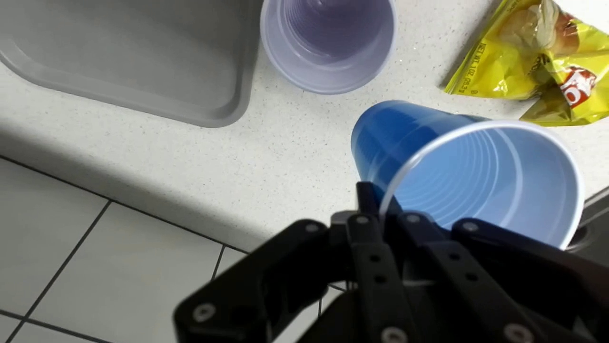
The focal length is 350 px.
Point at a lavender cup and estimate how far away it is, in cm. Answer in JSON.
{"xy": [328, 47], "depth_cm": 29.5}
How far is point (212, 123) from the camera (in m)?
0.439
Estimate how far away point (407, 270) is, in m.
0.124
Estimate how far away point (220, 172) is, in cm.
50.9
